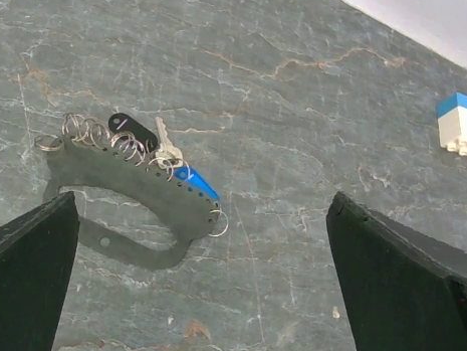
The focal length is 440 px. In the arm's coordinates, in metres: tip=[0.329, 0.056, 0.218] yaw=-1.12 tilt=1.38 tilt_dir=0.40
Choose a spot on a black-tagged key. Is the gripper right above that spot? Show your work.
Black-tagged key: pixel (122, 122)
Going straight down, the gripper lands at: (125, 297)
Gap right in the image ≈ -0.017 m
Gap up in the image ≈ 0.148 m
Image right, in the arm's axes = (cos(yaw), sin(yaw)) = (cos(-1.12), sin(-1.12)) = (0.436, -0.900)
Image up, in the arm's axes = (-sin(yaw), cos(yaw)) = (0.900, 0.436)
Move = gap right × image right + gap up × image up = -0.017 × (0.436, -0.900) + 0.148 × (0.900, 0.436) = (0.126, 0.080) m
New position = tip + move = (0.329, 0.056) + (0.126, 0.080) = (0.455, 0.136) m
Distance to move = √(0.126² + 0.080²) = 0.149 m
Lined up (within 0.02 m)? 0.149 ≥ 0.02, so no
